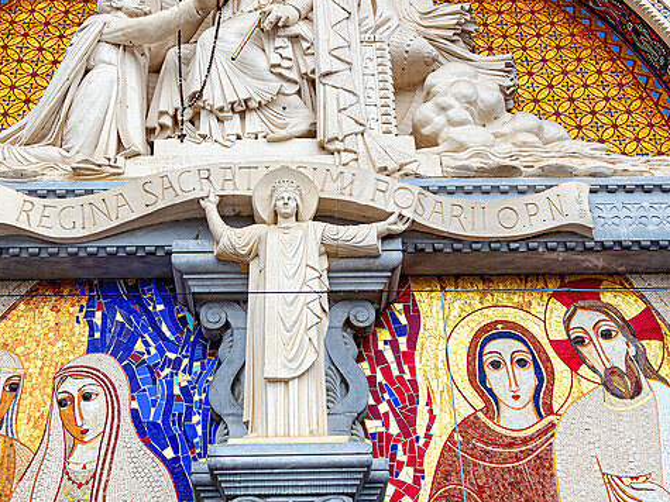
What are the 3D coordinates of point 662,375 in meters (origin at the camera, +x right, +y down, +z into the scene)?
(1.94, 0.73, 6.67)

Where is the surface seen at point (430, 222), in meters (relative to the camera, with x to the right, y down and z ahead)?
(0.57, -0.18, 6.62)

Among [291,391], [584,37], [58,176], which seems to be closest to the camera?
[291,391]

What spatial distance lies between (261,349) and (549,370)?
178 centimetres

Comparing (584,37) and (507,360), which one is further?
(584,37)

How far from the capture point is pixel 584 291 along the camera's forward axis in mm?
7041

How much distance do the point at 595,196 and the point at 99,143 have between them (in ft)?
10.6

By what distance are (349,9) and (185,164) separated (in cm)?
169

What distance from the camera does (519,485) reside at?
622 centimetres

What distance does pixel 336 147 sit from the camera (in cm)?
708

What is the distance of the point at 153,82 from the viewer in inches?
312

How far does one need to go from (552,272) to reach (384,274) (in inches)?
47.1

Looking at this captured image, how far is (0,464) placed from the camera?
247 inches

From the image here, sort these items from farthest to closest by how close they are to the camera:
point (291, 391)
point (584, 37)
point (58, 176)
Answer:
point (584, 37), point (58, 176), point (291, 391)

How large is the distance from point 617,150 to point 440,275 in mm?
1967

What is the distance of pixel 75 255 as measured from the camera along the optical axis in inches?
262

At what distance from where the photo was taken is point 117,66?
7.58m

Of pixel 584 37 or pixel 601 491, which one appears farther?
pixel 584 37

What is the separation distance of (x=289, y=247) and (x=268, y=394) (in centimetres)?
89

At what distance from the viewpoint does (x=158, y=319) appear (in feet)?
22.4

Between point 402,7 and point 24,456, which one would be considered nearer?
point 24,456

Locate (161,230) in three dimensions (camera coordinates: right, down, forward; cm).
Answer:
(-106, -13, 672)

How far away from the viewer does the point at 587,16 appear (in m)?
8.94
